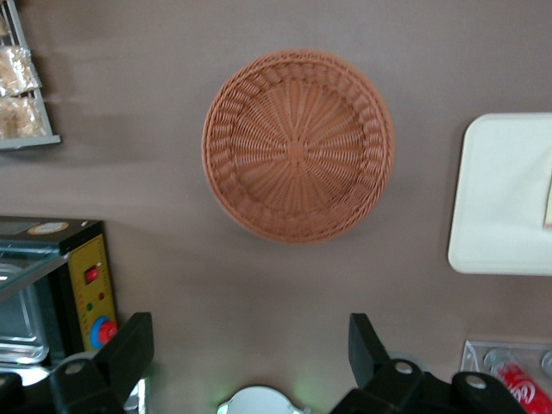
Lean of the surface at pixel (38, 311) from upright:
76 degrees
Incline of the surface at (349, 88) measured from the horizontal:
62 degrees
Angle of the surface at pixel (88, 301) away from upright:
2 degrees
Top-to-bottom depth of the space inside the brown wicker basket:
1.7 in
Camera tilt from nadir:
18 degrees
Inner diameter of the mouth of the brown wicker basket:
10.8 in
